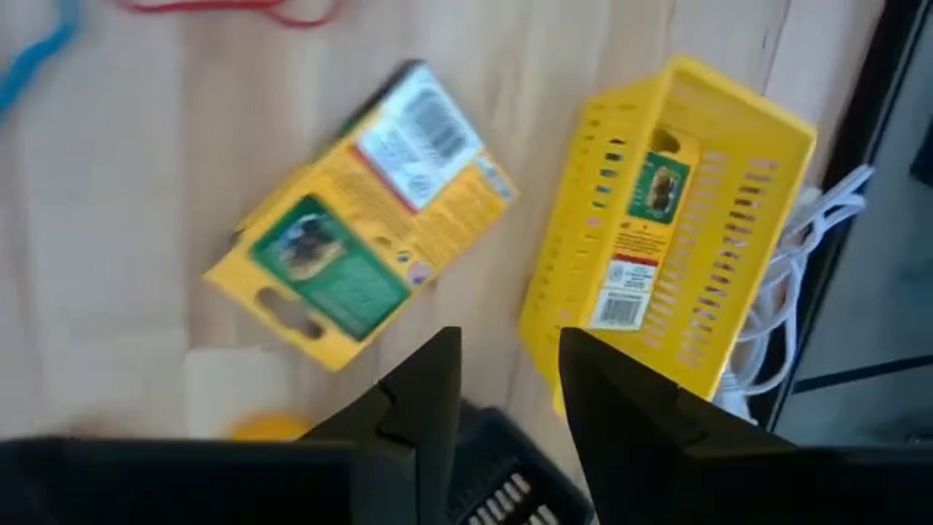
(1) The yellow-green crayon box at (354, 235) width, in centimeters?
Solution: about 6.9 centimeters
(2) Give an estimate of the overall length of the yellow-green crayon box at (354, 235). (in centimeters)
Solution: about 11.4 centimeters
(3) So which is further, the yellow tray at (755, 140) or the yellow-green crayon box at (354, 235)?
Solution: the yellow tray
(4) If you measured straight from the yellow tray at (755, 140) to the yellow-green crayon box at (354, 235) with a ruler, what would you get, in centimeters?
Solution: about 20.0 centimeters
